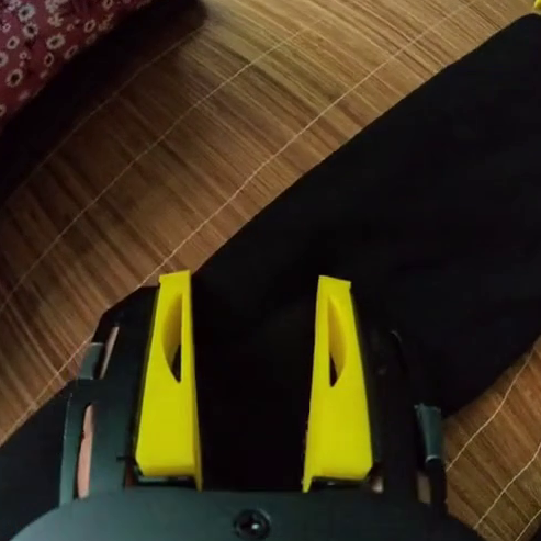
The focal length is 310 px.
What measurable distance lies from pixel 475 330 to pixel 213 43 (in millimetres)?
281

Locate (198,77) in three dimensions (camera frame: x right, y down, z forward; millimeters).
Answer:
(-52, -145, 203)

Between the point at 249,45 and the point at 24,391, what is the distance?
308mm

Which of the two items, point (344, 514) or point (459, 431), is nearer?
point (344, 514)

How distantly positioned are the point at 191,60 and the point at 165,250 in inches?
6.06

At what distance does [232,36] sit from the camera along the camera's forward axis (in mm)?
212

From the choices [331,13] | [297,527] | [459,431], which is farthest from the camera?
[331,13]

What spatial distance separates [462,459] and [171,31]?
391mm

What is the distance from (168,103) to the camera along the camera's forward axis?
0.653 ft

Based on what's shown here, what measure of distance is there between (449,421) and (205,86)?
28.2 cm

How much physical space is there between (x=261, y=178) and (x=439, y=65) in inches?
7.74

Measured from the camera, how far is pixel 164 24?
0.689 ft

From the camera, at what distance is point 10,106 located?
0.139 m

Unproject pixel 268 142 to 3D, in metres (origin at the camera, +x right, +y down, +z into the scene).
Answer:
(-0.001, -0.084, 0.195)

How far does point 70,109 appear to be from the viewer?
191 mm

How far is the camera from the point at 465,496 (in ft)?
0.507

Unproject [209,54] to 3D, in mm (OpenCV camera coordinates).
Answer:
(-45, -170, 208)

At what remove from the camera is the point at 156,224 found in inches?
7.25

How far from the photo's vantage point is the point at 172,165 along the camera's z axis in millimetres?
191

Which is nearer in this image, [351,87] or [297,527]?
[297,527]

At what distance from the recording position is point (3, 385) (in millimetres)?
162

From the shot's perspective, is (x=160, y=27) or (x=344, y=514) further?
(x=160, y=27)

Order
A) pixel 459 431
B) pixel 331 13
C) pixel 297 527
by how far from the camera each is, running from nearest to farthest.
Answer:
pixel 297 527 → pixel 459 431 → pixel 331 13
